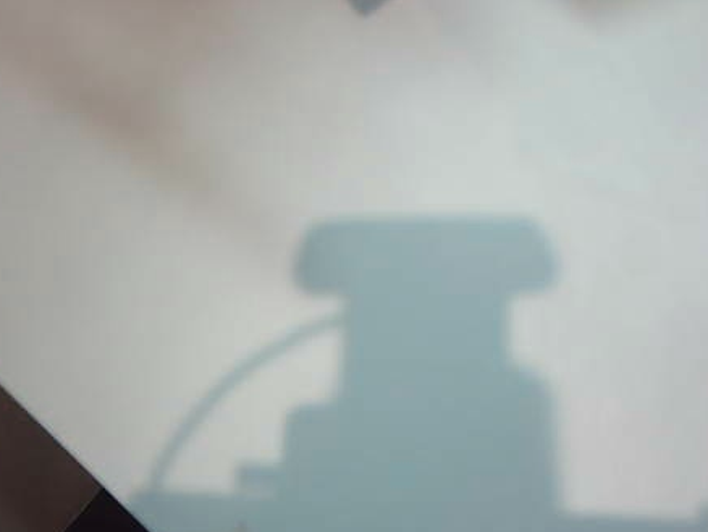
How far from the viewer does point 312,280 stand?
0.26 metres

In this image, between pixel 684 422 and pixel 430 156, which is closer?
pixel 684 422

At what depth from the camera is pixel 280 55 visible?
0.28m

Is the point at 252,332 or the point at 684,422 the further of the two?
the point at 252,332

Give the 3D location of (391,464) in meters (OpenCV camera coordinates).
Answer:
(0.013, 0.067, 0.245)

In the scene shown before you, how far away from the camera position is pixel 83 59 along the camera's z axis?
11.45 inches

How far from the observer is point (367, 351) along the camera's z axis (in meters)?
0.25

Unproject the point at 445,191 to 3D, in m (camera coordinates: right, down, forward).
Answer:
(0.032, -0.026, 0.260)

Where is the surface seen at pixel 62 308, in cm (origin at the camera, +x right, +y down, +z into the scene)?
(-11.0, 1.6, 27.2)

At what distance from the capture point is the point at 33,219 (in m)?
0.28

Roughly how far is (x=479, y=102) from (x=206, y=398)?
14.3 centimetres

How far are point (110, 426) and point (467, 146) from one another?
16.2 centimetres

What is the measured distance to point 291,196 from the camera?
0.27 meters

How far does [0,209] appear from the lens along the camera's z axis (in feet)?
0.93

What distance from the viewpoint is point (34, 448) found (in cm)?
104.4

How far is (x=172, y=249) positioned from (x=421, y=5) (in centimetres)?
12.8

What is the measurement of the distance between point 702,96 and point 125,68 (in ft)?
0.69

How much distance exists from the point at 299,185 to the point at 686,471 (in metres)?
0.16

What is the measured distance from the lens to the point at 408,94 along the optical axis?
0.27 metres

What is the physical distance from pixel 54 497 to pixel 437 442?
3.094ft

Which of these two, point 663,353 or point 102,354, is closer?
point 663,353
